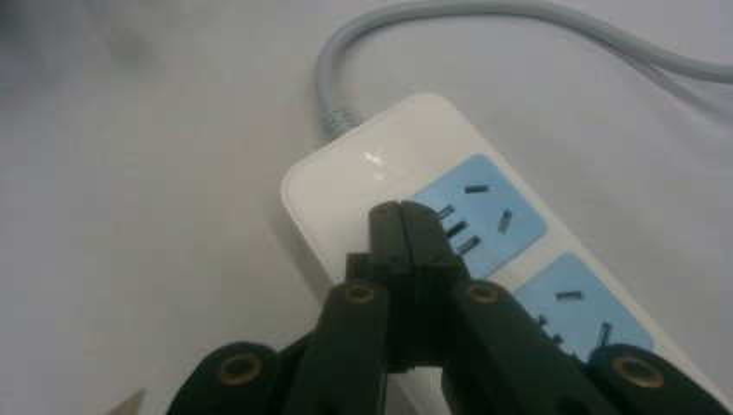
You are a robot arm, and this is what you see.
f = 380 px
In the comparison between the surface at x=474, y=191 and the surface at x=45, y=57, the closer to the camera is the surface at x=474, y=191.
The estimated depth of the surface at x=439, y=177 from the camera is 0.124 meters.
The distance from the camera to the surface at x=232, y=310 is 0.137 meters.
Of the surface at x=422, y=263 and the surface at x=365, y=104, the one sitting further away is the surface at x=365, y=104.
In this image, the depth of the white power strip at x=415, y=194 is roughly 0.122 meters.
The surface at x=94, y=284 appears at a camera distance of 0.141 meters.
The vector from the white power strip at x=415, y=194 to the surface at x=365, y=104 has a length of 0.064 meters.
